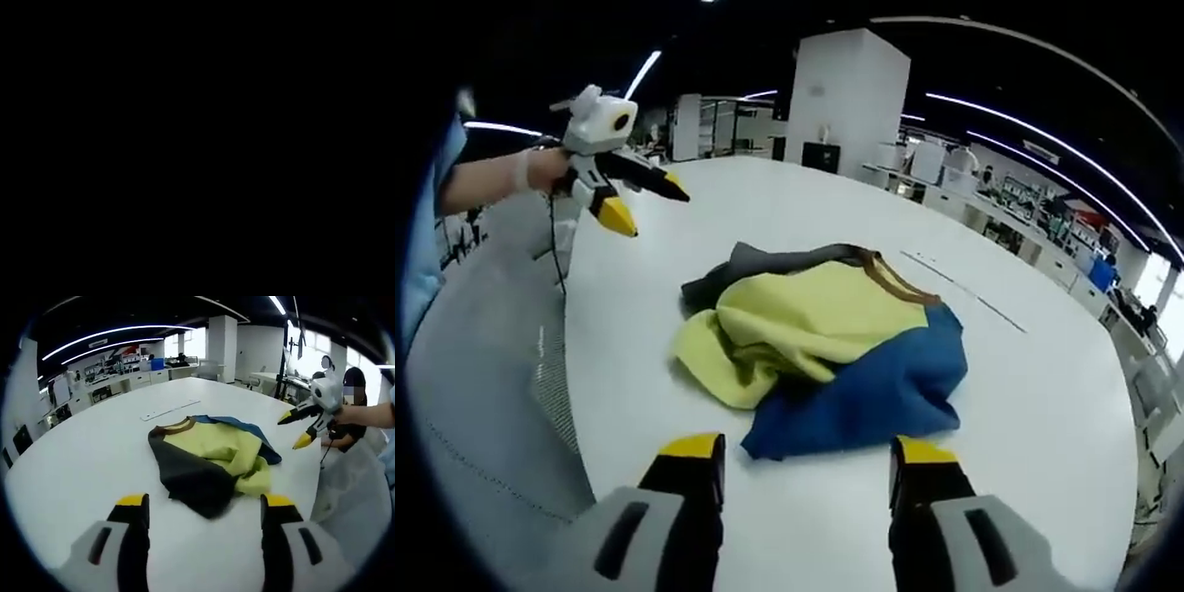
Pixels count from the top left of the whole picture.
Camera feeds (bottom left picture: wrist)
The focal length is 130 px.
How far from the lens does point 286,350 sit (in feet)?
1.96

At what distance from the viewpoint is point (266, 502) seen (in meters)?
0.09

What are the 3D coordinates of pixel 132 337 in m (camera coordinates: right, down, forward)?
(-3.316, -5.148, 4.289)

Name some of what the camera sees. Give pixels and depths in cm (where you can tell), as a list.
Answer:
- thin pale strip [168,410]: 53.0 cm
- garment [210,459]
- white table [79,457]

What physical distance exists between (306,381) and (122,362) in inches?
238.21

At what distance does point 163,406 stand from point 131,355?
6359 millimetres

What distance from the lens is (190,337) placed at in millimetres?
4525

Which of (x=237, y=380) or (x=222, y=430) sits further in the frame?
(x=237, y=380)

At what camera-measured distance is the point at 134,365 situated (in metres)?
4.38

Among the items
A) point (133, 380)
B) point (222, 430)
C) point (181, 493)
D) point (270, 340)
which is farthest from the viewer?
point (270, 340)

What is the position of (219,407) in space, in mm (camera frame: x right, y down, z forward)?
(96, -159, 554)

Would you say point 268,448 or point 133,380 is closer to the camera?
point 268,448

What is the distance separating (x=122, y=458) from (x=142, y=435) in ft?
0.35

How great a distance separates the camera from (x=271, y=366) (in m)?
3.52

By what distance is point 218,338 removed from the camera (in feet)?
10.72

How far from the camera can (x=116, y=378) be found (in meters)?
2.07

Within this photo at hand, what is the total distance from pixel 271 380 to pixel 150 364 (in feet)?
7.54

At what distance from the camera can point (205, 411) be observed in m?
0.52
